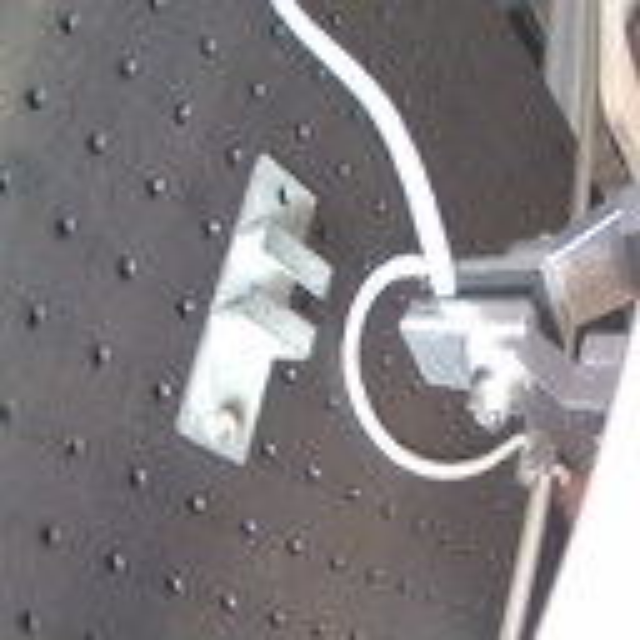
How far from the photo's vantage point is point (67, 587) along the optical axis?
16.2 cm

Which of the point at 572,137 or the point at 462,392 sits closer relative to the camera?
the point at 462,392

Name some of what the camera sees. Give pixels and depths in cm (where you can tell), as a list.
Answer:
- long thin white cable [377, 112]
- small grey metal forked fixture [257, 307]: 17.8 cm

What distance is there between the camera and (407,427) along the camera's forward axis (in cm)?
26.2

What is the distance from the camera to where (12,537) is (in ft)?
0.499

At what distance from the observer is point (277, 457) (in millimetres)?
215

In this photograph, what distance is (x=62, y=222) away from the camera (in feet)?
0.539

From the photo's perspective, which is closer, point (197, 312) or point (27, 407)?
point (27, 407)

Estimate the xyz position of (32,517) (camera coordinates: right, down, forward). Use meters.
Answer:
(-0.094, 0.048, 0.156)

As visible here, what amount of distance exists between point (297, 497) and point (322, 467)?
0.051 ft

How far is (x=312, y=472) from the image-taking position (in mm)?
228

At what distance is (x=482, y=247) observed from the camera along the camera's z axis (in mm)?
301

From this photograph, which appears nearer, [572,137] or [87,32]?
[87,32]

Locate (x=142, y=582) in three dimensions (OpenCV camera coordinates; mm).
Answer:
(-64, 71, 179)

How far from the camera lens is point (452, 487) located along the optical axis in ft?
0.932

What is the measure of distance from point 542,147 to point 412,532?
22.5cm

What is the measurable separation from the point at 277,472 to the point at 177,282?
2.82 inches

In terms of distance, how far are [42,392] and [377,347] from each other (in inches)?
5.87
